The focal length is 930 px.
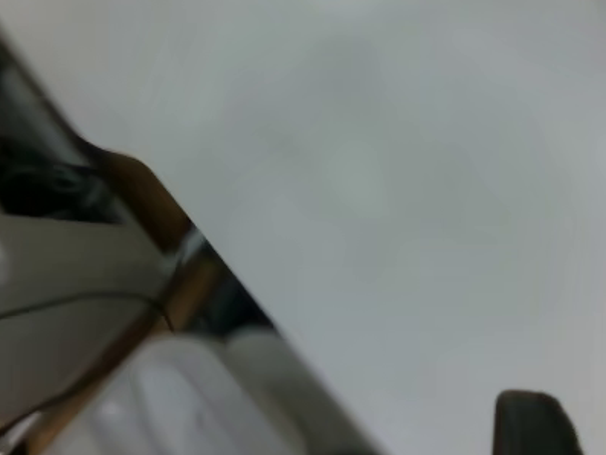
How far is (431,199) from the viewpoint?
0.532 m

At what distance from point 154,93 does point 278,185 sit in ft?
0.366

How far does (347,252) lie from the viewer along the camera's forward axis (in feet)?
1.804

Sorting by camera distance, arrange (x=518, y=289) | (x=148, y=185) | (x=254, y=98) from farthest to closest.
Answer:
(x=148, y=185)
(x=254, y=98)
(x=518, y=289)

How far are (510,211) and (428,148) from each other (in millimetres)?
60

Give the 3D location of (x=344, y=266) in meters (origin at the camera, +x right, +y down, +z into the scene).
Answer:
(0.024, 0.023, 0.550)

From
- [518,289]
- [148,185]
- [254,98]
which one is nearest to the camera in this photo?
[518,289]

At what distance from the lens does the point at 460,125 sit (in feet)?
1.734

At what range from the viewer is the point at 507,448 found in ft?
0.351

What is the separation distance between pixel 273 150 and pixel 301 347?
0.122 meters

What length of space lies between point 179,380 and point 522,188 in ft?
1.127

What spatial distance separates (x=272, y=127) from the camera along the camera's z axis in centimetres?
57.7

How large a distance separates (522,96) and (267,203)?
0.166 m

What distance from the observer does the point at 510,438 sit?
0.356 ft

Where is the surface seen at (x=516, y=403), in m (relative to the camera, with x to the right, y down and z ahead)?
(0.027, 0.022, 0.119)

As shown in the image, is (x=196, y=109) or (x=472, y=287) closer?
(x=472, y=287)

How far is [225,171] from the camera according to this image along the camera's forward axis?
1.927ft

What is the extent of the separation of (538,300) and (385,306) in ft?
0.285

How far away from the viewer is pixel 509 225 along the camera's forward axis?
513mm

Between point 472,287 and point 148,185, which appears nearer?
point 472,287

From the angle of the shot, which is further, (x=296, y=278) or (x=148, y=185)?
(x=148, y=185)

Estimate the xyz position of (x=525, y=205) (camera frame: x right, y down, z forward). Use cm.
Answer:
(12.3, -1.2, 51.0)

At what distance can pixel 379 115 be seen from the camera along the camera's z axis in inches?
21.62
